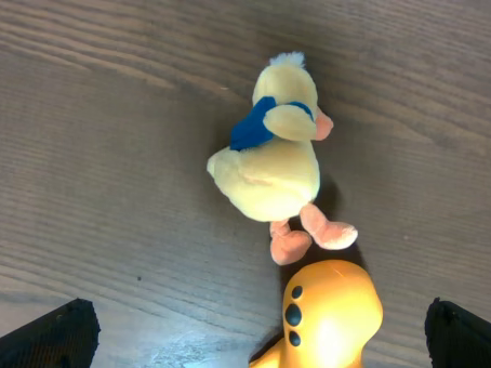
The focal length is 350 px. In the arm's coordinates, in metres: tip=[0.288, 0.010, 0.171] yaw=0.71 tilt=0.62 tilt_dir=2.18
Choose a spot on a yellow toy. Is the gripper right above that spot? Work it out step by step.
Yellow toy: at (263, 171)
Where the gripper would land: (240, 275)
Gap right in the picture: about 0.013 m
Gap up in the picture: about 0.068 m
Picture right, in the arm's axes = (cos(yaw), sin(yaw)) = (cos(0.71), sin(0.71)) = (0.758, 0.652)
Picture up, in the arm's axes = (-sin(yaw), cos(yaw)) = (-0.652, 0.758)
Move = gap right * picture right + gap up * picture up = 0.013 * (0.758, 0.652) + 0.068 * (-0.652, 0.758) = (-0.034, 0.060) m
Goal = tip + move = (0.288, 0.010) + (-0.034, 0.060) = (0.254, 0.070) m
Distance to move = sqrt((-0.034)^2 + 0.060^2) = 0.069 m
Lined up (within 0.02 m)? 0.069 >= 0.02, so no
